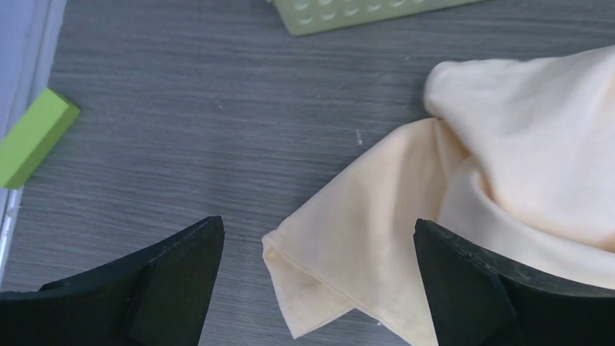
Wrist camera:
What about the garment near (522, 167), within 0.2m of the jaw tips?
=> yep
